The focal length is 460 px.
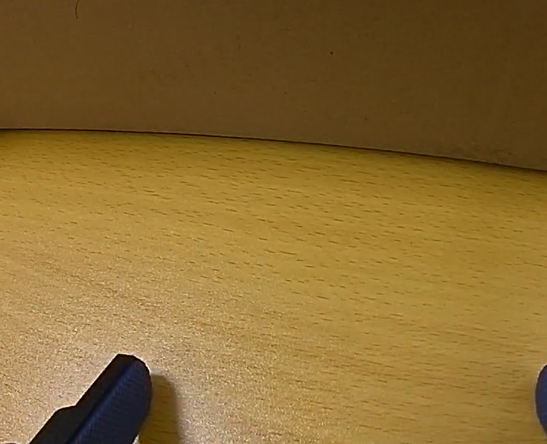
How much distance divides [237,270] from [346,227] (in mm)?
36

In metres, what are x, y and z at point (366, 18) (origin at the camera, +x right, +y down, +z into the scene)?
(0.024, -0.056, 0.115)

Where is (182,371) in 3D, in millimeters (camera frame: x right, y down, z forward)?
(-26, 41, 120)

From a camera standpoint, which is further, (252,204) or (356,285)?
(252,204)

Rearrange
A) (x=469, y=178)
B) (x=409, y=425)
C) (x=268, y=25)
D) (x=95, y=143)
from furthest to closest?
(x=95, y=143)
(x=469, y=178)
(x=268, y=25)
(x=409, y=425)

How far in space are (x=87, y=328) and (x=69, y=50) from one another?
3.81 inches

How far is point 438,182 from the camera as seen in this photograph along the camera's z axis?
0.148 m

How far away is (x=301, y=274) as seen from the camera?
13.4 cm

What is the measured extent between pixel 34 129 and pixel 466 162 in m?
0.191

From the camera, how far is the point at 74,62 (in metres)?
0.152

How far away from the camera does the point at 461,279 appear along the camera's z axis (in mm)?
126

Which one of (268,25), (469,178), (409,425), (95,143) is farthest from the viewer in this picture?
(95,143)

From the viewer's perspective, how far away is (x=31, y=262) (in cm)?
14.9

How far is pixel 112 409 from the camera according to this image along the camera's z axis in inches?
3.63

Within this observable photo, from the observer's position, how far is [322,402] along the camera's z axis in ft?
0.363

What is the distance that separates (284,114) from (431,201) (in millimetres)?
58

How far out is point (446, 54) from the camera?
118 millimetres

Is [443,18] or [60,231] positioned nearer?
[443,18]

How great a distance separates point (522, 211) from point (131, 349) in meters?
0.132

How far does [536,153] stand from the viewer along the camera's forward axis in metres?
0.139

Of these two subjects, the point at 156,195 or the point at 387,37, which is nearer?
the point at 387,37

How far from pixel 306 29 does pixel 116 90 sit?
7.9 cm

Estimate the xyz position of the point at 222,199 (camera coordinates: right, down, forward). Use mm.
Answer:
(-17, -8, 155)
